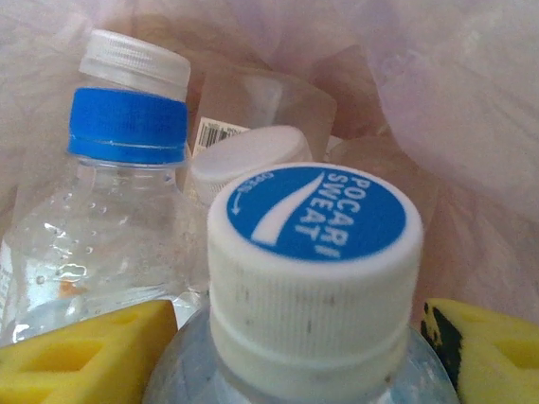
A cursor meant for the bottle at [242, 98] was placed on the cap at [140, 65] by mistake. Which direction, as seen in this photo, corrects it: right or left?
right
Sweeping your eyes across the image from left to right, which do you reach first, the cap at [140, 65] or the bottle at [242, 98]?
the cap
